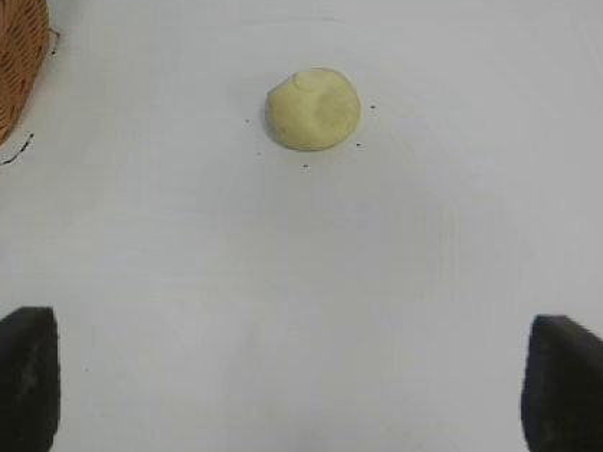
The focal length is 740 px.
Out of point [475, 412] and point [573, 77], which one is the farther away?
point [573, 77]

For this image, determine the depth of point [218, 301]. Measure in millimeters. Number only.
422

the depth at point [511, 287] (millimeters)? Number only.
415

